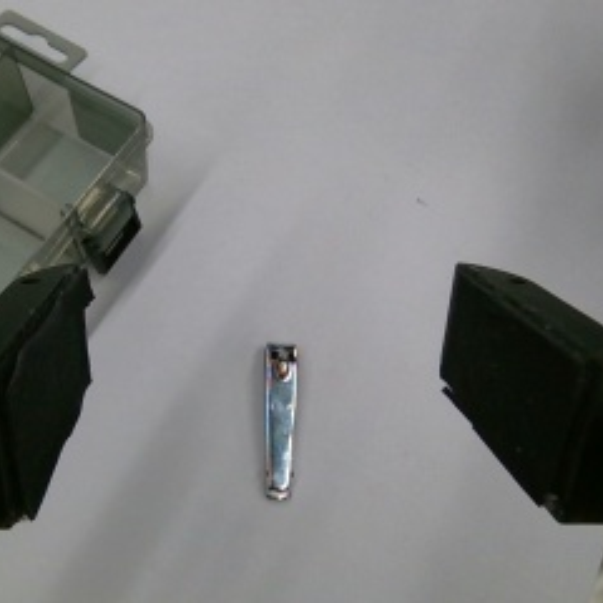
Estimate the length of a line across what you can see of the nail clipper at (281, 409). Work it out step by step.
Real span ~ 5.6 cm
Edge pixels: (281, 345), (281, 498)
Span in the image = 498 - 345 = 153 px
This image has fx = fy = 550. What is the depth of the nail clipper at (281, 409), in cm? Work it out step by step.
Depth = focal length * real span / span in the image = 550 * 5.6 / 153 = 20.1 cm
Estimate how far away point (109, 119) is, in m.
0.216
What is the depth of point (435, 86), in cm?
27.7
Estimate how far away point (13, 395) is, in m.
0.073
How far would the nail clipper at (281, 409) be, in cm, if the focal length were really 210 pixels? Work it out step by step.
Depth = focal length * real span / span in the image = 210 * 5.6 / 153 = 7.7 cm
